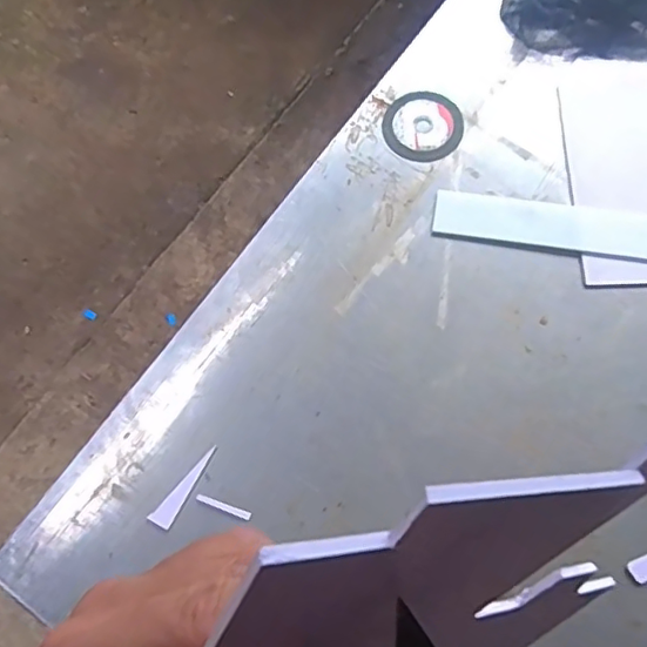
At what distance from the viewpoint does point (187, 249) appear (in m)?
1.56

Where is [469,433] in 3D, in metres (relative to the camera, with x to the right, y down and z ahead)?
(0.139, 0.106, 0.620)

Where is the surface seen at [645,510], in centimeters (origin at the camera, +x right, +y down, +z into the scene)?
(29.7, 17.2, 59.1)

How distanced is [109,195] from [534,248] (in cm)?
122.8

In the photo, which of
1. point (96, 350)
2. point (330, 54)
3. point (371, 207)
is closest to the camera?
point (371, 207)

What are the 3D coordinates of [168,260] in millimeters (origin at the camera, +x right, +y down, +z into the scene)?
(-360, -148, 1550)

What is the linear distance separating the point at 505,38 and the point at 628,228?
0.899ft

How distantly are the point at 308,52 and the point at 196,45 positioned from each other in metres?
0.30

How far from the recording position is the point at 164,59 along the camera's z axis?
5.729 feet

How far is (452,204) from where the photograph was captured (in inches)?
27.52

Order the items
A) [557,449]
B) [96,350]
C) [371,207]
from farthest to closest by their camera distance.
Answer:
[96,350]
[371,207]
[557,449]

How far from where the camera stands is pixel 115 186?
163.4cm

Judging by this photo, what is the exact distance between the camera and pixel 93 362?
4.938 ft

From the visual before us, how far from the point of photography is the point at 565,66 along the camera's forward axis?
0.75 metres

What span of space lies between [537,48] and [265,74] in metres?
1.06

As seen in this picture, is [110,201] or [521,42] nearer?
[521,42]

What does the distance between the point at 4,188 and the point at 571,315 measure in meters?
1.50

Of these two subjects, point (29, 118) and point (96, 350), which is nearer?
point (96, 350)

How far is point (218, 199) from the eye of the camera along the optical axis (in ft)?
5.25

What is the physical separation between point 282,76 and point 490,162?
110.9 centimetres

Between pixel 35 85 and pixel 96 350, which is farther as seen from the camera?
pixel 35 85

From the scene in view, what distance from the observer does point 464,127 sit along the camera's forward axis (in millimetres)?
731

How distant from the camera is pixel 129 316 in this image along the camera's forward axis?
5.017 feet
